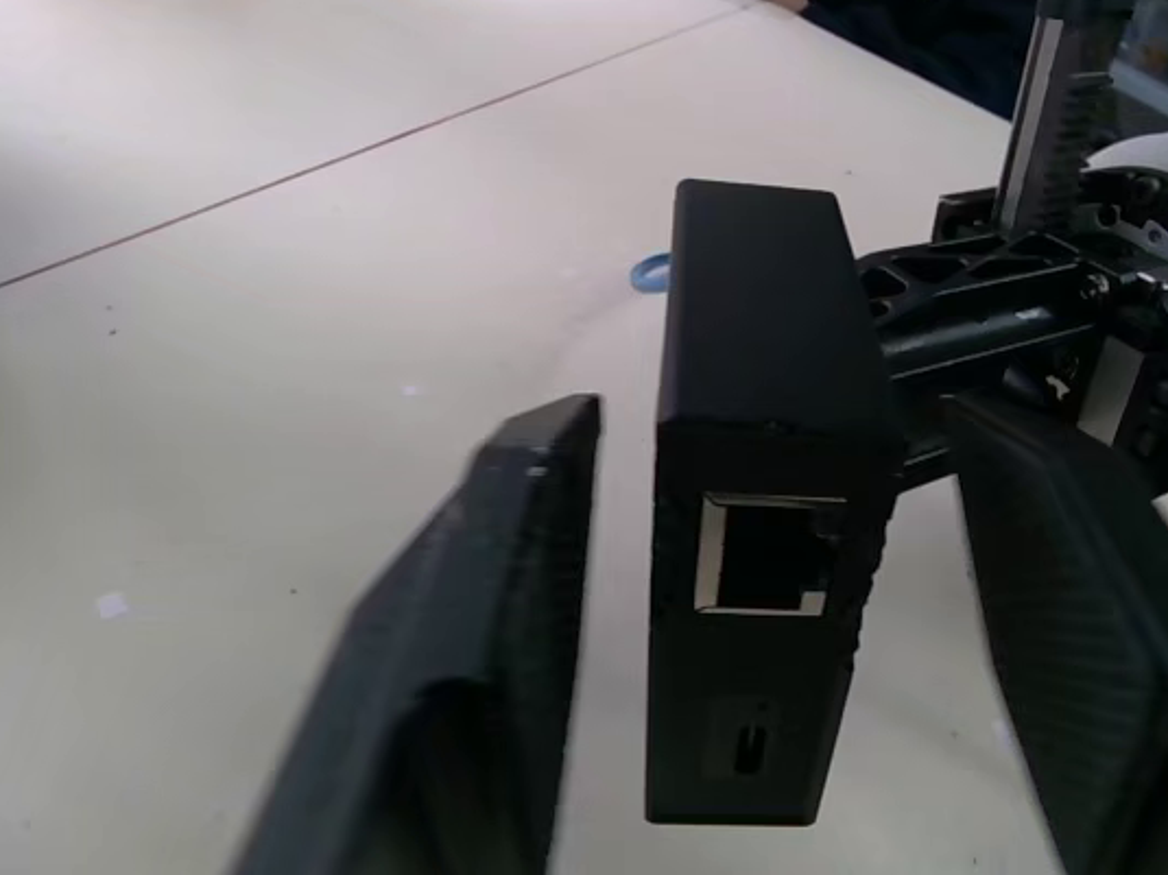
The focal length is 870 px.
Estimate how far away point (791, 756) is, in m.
0.10
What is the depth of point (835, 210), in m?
0.12
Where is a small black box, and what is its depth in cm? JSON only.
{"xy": [778, 437], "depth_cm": 8.1}
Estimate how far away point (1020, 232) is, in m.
0.14
